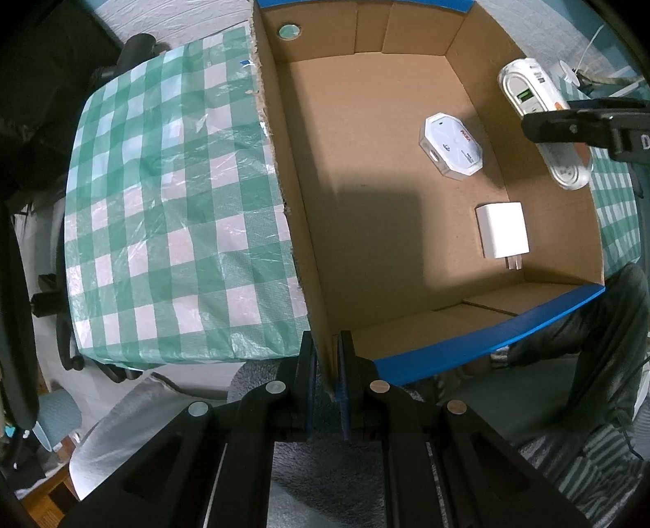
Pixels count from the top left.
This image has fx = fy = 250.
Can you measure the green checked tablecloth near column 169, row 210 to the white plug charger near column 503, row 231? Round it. 13 in
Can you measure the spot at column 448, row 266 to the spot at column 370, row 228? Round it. 3 in
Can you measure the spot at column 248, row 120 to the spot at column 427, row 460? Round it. 11 in
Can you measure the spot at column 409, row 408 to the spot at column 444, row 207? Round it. 8 in
